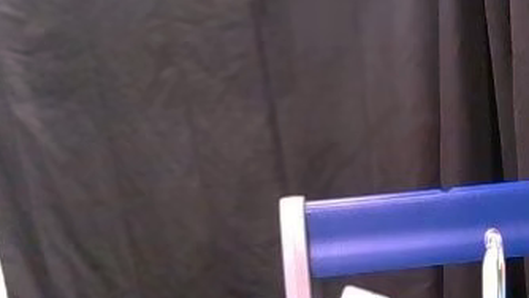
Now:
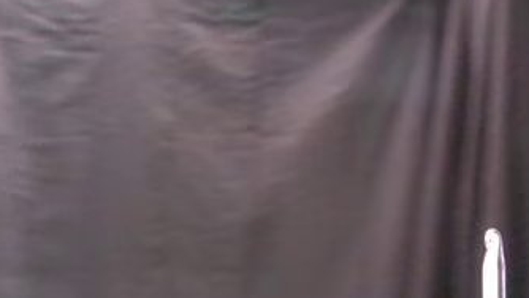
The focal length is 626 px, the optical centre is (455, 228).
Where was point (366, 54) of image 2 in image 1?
out of view
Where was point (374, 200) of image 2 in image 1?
out of view
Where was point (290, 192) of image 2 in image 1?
out of view
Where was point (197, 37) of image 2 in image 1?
out of view
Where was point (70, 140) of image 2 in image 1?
out of view
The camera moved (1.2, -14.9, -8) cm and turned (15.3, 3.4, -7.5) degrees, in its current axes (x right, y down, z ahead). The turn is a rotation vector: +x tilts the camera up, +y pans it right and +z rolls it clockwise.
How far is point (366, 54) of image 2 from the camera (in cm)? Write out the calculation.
In image 1: out of view, so can't triangulate
Depth: about 139.5 cm
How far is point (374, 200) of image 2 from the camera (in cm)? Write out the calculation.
In image 1: out of view, so can't triangulate
Depth: about 134.0 cm
